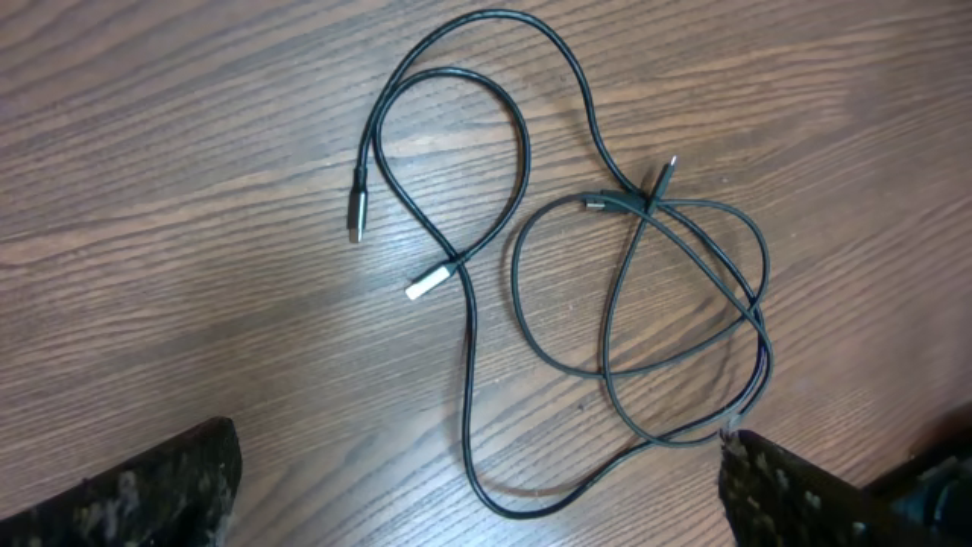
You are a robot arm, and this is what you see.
**How far is the metal-tipped plug located at column 441, row 272 from my fingertips, in inches? Just the number.**
8.2

